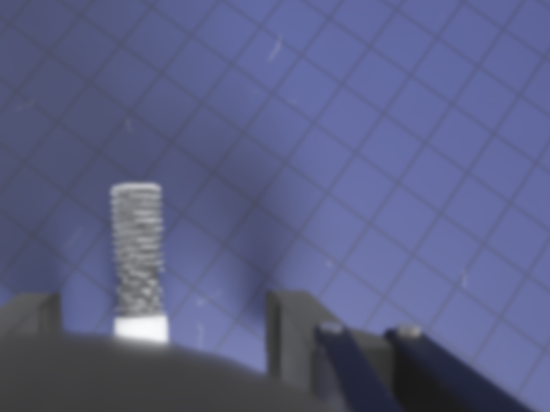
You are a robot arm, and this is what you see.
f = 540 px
Q1. What's the depth of point 298,132 in this frame in cm? Digits only.
A1. 18.9

Q2. What's the depth of point 74,37 in this frame in cm? Digits only.
A2. 17.8

Q3. What's the depth of point 142,97 in this frame in cm? Digits only.
A3. 18.0

Q4. What's the depth of point 50,212 in this frame in cm? Digits only.
A4. 16.8

Q5. So how far is point 142,97 from point 298,132 in cm? Digits only.
A5. 5.5

Q6. What is the Euclidean distance between point 74,37 and point 50,212 in cm? Digits only.
A6. 6.1

